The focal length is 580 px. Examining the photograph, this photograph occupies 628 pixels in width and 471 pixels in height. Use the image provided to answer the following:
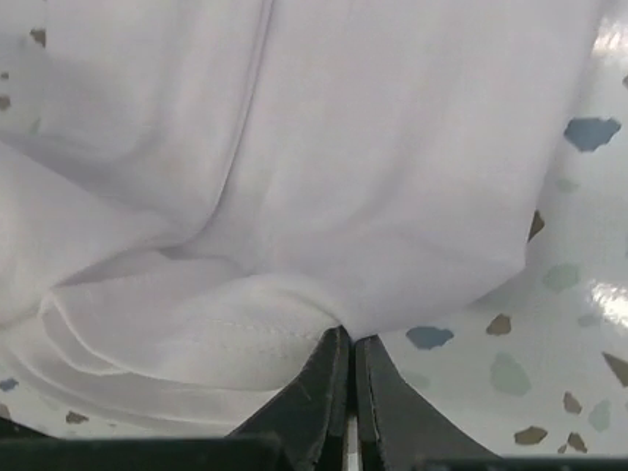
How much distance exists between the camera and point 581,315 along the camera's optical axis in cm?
21.8

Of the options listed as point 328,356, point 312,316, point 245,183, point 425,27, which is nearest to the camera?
point 328,356

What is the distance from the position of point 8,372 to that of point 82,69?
0.573ft

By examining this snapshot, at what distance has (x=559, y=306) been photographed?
0.723 ft

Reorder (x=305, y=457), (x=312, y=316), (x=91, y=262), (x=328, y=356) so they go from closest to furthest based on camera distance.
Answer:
(x=305, y=457)
(x=328, y=356)
(x=312, y=316)
(x=91, y=262)

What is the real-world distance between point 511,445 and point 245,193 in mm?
158

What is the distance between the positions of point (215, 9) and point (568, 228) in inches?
6.47

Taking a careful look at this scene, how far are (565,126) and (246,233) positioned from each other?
0.13 meters

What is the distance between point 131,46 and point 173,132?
0.04 metres

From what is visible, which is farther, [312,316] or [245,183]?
[245,183]

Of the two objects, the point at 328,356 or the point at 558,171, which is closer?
the point at 328,356

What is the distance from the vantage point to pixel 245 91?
241 mm

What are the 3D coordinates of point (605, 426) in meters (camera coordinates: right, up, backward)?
(0.120, -0.078, -0.222)

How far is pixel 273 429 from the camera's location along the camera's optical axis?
0.272ft

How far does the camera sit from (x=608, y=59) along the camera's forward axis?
7.87 inches

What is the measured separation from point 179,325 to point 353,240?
83mm

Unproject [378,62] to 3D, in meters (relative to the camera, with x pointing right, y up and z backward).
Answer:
(0.025, 0.066, -0.222)

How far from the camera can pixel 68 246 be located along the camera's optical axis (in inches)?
7.63

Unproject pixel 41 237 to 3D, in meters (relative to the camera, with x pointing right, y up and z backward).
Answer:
(-0.087, -0.001, -0.191)

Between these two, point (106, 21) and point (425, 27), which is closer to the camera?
point (425, 27)

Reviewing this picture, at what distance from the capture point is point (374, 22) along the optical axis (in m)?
0.22

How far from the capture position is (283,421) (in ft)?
0.28

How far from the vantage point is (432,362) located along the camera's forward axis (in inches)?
9.55
